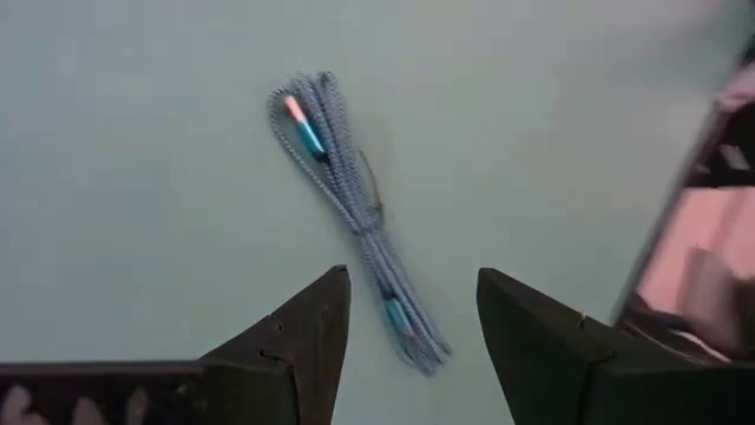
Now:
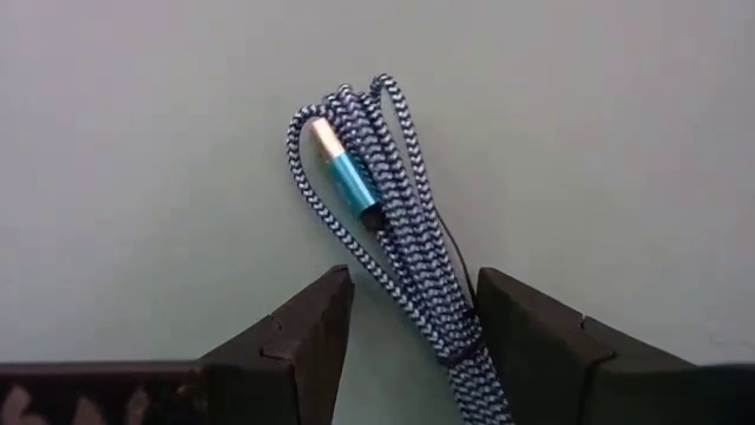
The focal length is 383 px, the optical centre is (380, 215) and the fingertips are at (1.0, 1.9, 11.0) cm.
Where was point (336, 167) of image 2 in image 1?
[300, 127]
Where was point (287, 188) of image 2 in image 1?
[270, 138]
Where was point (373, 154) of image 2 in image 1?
[320, 123]
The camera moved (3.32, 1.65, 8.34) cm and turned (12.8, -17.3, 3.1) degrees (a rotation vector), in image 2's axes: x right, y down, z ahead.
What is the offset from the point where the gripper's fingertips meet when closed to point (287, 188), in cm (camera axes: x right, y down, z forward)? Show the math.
Same point in image 1: (270, 138)
Lens distortion: small
Without the rotation = (270, 138) rotated by (-12.8, 17.3, -3.1) degrees = (388, 229)
Disparity in x = 388 - 287 = 101 px
Pixels from centre = 388 - 380 = 8 px
Depth = (focal length * move right - pixels from centre * move ahead) / disparity = (383 * 3.32 - 8 * 8.34) / 101 = (1271.56 - 66.72) / 101 = 1204.84 / 101 = 11.9 cm
Right of the camera = (x - centre x) * depth / focal length = (287 - 380) * 11.9 / 383 = -2.9 cm
Down from the camera = (y - centre y) * depth / focal length = (188 - 215) * 11.9 / 383 = -0.8 cm
From the fingertips = (right, down, depth) - fingertips = (-2.9, -0.8, 11.9) - (1.0, 1.9, 11.0) = (-3.9, -2.7, 0.9) cm
Would the fingertips close on that exact spot? no
